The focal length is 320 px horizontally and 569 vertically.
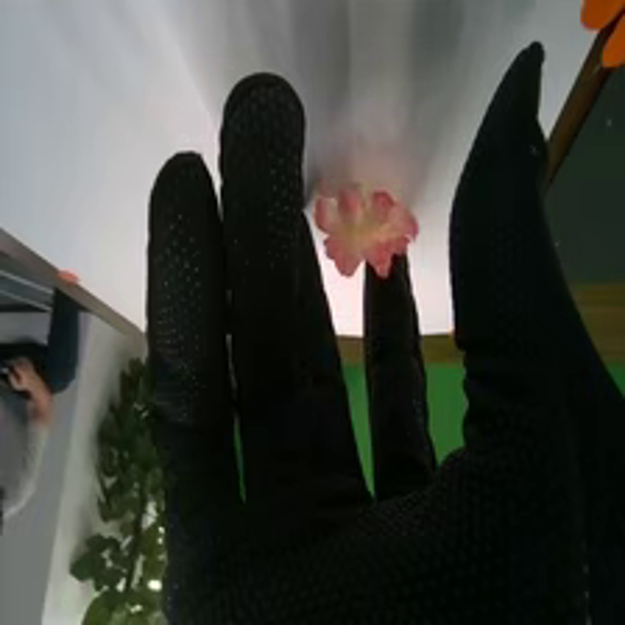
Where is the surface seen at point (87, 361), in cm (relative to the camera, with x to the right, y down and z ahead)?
(-173.7, 21.8, 238.4)

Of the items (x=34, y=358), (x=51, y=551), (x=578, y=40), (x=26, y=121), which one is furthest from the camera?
(x=51, y=551)

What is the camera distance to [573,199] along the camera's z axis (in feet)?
0.49

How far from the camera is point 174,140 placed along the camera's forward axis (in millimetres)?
138

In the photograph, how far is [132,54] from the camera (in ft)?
0.36

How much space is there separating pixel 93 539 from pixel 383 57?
3.02 m

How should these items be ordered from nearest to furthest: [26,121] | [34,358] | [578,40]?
[578,40] < [26,121] < [34,358]

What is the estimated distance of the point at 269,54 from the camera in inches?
4.28

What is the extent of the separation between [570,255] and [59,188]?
11.18 inches

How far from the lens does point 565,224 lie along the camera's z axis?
0.16 m

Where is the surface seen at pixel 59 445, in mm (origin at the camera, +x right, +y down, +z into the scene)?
(-1892, 560, 2312)

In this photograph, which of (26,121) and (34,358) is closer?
(26,121)

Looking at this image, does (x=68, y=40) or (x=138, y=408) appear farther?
(x=138, y=408)

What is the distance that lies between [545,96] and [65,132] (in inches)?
7.68

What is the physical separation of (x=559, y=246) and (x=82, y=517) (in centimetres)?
302.6

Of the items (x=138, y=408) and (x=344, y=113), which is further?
(x=138, y=408)

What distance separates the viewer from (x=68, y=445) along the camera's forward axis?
7.600ft

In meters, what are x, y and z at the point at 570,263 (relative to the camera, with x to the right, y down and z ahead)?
(0.153, -0.016, 0.188)

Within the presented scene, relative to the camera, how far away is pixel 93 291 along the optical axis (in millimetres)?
249

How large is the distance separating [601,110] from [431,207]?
0.07 metres

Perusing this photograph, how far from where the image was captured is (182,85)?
0.12 m

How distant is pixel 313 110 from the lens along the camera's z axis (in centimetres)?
12.4
